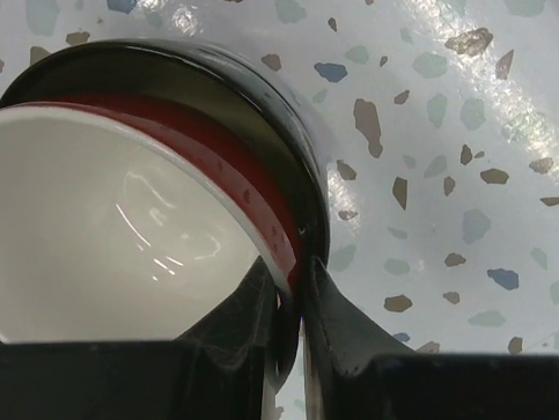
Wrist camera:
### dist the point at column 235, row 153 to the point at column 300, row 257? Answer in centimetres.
3.4

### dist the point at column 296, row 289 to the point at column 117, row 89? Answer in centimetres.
7.7

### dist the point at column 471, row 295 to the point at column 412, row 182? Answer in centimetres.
7.8

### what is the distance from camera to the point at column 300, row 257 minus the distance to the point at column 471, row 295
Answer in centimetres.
-12.9

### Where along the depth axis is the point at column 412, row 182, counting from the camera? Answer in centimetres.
23.6

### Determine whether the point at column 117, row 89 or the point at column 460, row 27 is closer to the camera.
point at column 117, row 89

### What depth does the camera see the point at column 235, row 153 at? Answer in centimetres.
11.9

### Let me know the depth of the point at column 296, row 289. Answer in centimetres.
12.3

